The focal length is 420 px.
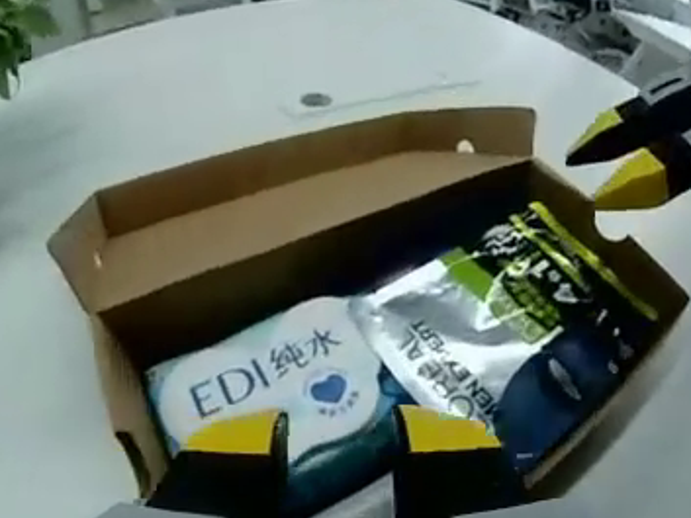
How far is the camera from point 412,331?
20.0 cm

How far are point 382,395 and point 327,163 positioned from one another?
24.0cm

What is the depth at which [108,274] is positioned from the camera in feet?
0.696

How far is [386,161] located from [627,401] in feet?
0.964

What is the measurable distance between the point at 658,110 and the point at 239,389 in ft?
0.948

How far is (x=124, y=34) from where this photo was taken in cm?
73.3

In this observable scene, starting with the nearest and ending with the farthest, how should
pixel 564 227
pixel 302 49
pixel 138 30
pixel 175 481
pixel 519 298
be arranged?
pixel 175 481
pixel 519 298
pixel 564 227
pixel 302 49
pixel 138 30

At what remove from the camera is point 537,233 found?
24.9 cm

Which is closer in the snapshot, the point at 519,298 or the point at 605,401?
the point at 605,401

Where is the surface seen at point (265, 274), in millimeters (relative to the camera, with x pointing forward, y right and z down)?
(208, -41, 8)

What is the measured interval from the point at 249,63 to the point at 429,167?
41.1 centimetres

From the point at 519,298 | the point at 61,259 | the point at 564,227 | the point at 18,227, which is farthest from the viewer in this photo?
the point at 18,227

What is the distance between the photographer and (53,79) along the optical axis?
1.888 feet

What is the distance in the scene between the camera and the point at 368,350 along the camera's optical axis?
19.3 cm

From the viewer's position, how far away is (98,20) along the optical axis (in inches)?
131.95

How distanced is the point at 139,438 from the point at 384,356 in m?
0.116

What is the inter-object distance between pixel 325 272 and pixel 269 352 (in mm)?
57

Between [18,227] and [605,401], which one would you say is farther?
[18,227]

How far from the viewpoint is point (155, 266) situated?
0.694 feet

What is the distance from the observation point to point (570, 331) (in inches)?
7.85

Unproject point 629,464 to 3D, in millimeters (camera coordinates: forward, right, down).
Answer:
(207, 193, 142)

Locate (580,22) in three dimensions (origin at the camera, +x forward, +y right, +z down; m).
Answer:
(3.432, 2.585, -2.502)
